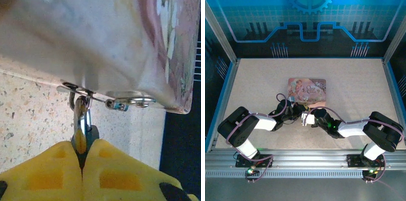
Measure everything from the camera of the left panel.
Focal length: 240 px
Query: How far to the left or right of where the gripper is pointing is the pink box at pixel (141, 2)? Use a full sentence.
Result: The TCP must translate sideways to align with the pink box at pixel (141, 2), by 2.0 cm right.
